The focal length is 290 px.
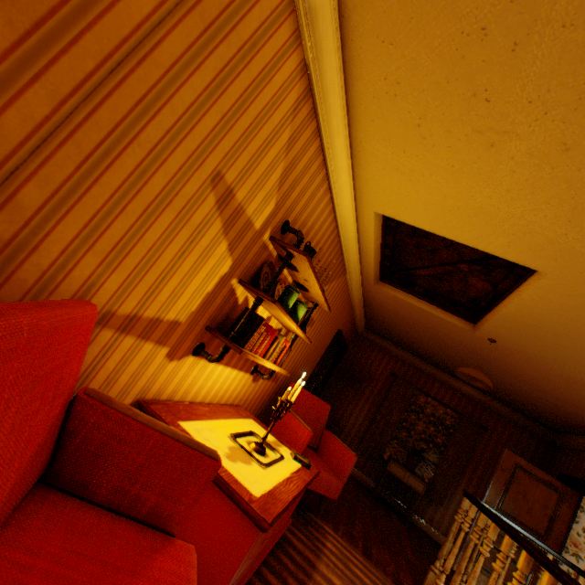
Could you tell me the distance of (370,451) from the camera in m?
6.84

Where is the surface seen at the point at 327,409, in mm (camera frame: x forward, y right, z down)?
(4504, 542, 1809)

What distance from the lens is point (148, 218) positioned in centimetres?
142

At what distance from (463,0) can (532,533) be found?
292 inches

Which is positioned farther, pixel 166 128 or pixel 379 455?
pixel 379 455

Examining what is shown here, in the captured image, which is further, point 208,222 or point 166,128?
point 208,222

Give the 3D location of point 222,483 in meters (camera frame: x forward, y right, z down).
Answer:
(1.64, -0.39, 1.07)

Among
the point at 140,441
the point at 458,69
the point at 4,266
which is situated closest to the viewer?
the point at 4,266

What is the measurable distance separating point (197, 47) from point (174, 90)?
8.4 inches

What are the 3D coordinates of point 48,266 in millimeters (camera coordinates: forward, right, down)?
(1165, -970, -104)

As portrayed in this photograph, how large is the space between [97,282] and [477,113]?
7.43 ft

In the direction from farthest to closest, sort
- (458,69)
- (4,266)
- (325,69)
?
(325,69), (458,69), (4,266)

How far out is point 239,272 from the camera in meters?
2.23

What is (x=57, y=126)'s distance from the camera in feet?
3.27

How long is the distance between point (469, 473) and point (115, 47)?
8396 mm

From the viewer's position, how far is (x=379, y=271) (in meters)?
4.60

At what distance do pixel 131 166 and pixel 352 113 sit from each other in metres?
1.71

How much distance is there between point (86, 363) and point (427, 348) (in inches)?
247

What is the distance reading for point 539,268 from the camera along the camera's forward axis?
2.48 meters

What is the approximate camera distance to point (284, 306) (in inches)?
100

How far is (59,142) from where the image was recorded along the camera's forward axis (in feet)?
3.34

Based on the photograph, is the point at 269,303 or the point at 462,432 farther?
the point at 462,432

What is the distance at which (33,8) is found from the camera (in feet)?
2.75
